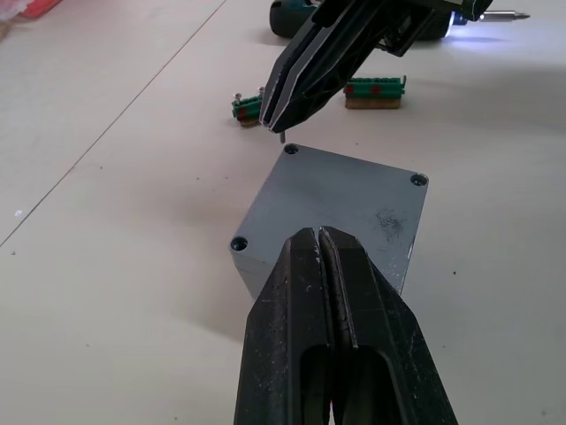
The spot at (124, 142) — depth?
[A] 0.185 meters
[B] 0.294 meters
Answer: B
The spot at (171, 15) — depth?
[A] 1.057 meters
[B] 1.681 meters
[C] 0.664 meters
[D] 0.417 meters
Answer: D
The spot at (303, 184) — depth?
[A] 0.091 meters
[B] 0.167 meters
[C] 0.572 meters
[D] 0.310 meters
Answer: B
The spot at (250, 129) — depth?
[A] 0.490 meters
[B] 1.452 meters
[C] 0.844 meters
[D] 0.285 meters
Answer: D
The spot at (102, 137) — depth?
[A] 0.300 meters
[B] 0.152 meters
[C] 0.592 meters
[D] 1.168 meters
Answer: A
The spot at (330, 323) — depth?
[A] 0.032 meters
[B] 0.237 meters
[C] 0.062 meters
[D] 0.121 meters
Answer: C
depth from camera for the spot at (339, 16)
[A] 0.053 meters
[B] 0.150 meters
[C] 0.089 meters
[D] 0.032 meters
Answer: B
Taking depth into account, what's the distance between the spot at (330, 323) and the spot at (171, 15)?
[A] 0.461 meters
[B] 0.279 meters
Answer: A
